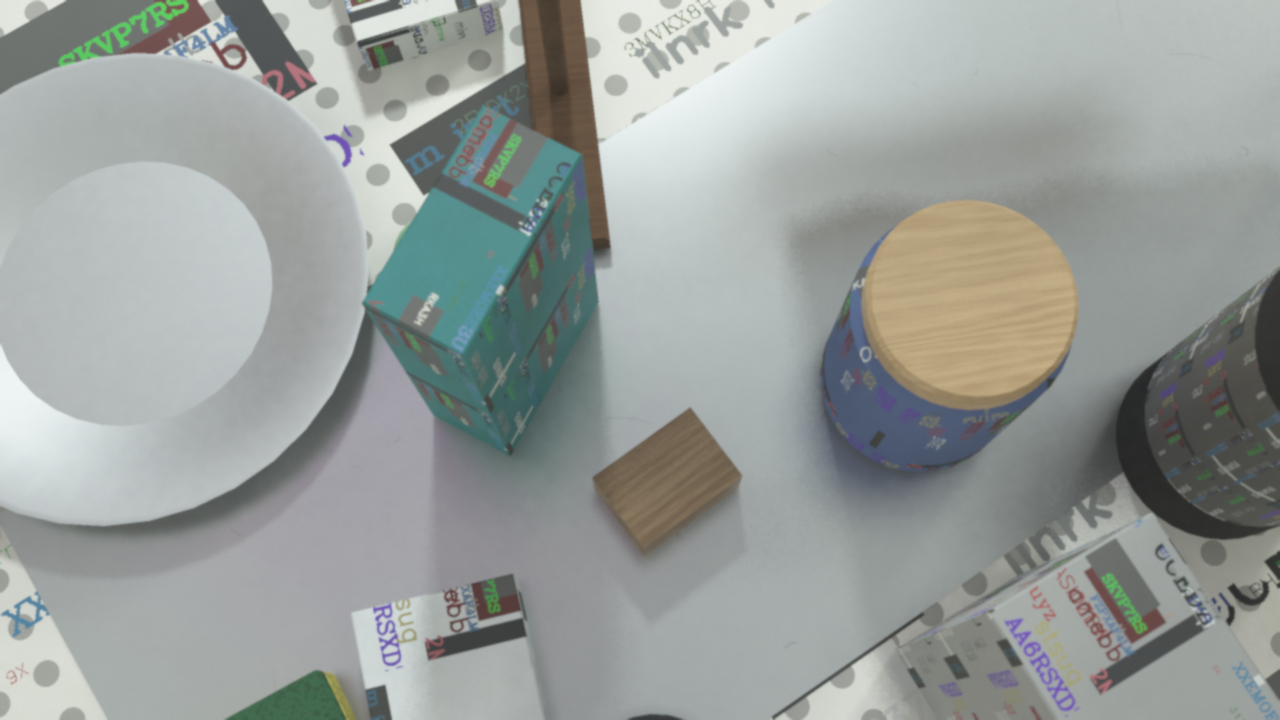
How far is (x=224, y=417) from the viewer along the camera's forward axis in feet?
2.126

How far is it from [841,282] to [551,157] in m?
0.213

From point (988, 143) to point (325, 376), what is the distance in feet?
1.077

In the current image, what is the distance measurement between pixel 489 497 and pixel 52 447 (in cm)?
19.5

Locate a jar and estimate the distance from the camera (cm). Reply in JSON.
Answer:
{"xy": [948, 334], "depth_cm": 53.5}

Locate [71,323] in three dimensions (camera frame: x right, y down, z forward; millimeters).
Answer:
(-261, -17, 665)

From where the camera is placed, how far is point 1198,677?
1.480 feet

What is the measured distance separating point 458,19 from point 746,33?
0.139m

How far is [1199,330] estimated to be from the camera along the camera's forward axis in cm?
58.2

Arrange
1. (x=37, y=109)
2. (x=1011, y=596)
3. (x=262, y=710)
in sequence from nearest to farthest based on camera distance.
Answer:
(x=1011, y=596) < (x=262, y=710) < (x=37, y=109)

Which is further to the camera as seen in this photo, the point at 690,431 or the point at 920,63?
the point at 920,63

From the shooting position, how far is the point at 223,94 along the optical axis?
2.230 ft

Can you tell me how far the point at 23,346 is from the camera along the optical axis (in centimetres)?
66.2

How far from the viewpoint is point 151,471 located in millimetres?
638

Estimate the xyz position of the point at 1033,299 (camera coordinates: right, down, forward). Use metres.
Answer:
(0.146, -0.023, 0.539)

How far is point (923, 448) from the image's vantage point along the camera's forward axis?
0.597 m

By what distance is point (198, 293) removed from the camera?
669 millimetres

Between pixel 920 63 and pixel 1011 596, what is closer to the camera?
pixel 1011 596

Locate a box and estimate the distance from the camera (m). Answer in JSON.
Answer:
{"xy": [491, 280], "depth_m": 0.492}
